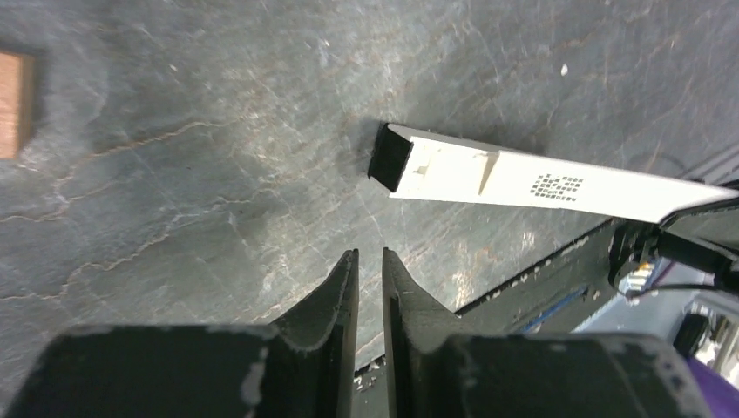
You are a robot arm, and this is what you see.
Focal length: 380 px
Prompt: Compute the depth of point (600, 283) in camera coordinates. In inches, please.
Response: about 15.6 inches

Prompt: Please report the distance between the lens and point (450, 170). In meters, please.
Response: about 0.177 meters

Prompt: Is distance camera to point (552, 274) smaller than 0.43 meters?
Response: yes

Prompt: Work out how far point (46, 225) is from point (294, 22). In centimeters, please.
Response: about 10.9 centimeters

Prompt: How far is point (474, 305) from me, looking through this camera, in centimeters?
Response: about 27.7 centimeters

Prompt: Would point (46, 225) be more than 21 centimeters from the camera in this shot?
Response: no

